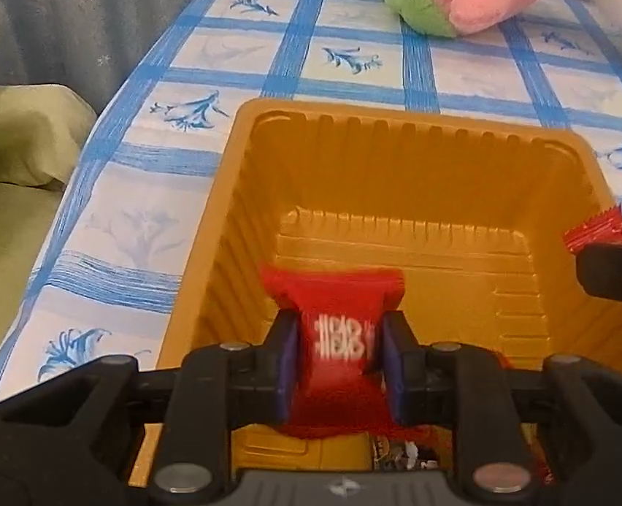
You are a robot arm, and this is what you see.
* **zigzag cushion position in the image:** not in view
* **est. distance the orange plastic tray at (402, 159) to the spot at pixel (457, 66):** 215 millimeters
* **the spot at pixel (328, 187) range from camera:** 333 millimeters
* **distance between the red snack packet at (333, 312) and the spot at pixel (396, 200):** 195 millimeters
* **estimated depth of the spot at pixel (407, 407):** 102 millimeters
